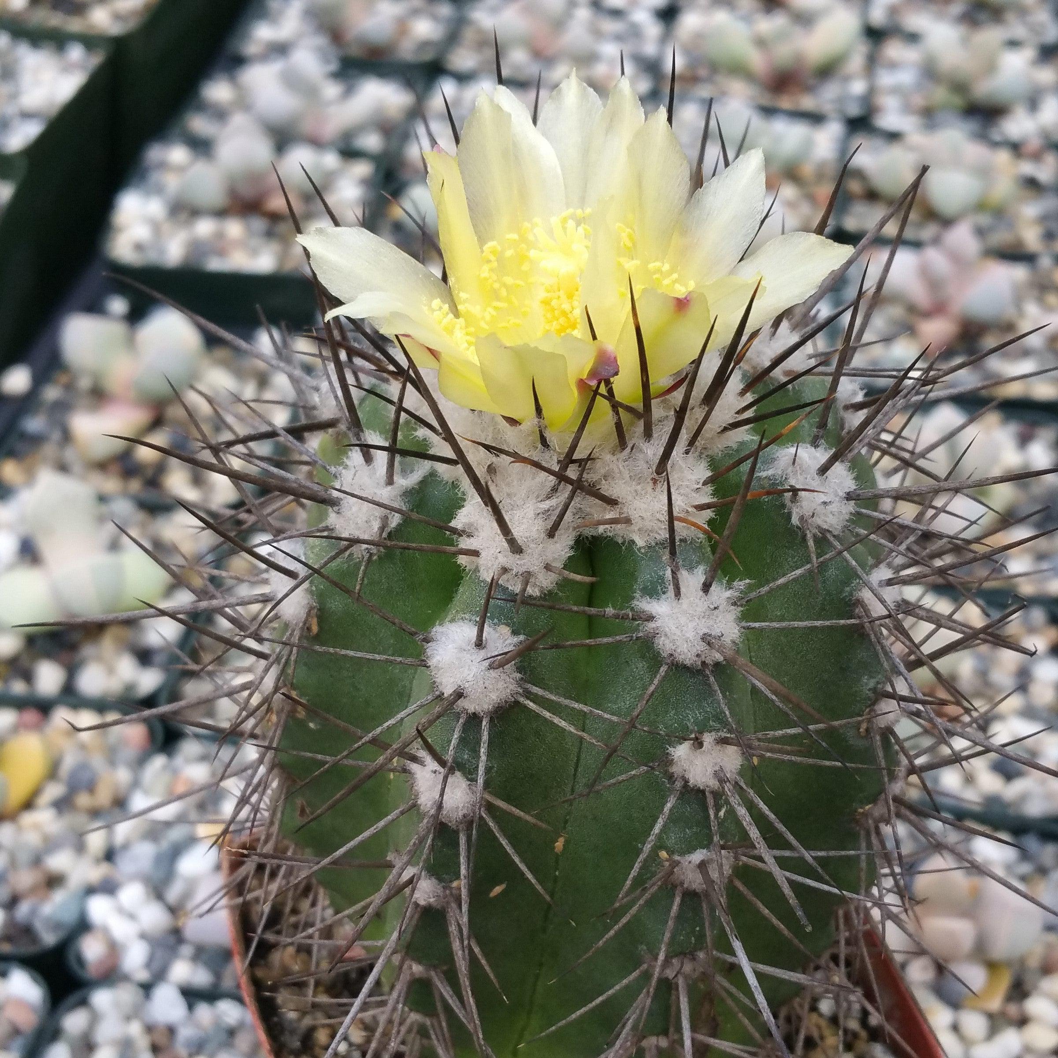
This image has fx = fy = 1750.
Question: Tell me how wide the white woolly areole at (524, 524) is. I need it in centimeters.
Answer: About 1.0 cm, judging by the image.

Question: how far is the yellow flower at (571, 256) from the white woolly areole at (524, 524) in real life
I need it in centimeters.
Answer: Just about 2.5 cm.

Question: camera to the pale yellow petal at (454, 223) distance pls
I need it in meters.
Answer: It's 0.155 m away.

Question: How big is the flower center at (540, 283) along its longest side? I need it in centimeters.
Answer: It comes to about 2.2 cm.

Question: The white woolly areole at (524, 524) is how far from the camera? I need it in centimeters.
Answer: It's about 15.4 cm away.

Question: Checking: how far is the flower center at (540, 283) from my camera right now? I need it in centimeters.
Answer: 15.7 cm, roughly.

